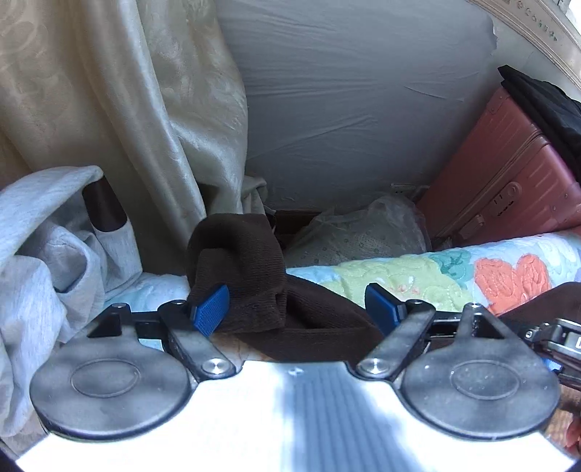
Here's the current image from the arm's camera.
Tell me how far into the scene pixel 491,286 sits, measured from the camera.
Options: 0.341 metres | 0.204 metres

0.204 metres

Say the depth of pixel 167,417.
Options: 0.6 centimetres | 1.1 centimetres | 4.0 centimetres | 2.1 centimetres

4.0 centimetres

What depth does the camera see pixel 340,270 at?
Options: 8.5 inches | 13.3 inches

8.5 inches

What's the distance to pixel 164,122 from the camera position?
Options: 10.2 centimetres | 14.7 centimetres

14.7 centimetres

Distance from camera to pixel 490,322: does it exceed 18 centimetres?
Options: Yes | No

No

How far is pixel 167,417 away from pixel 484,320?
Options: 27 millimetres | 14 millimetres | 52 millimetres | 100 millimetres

100 millimetres

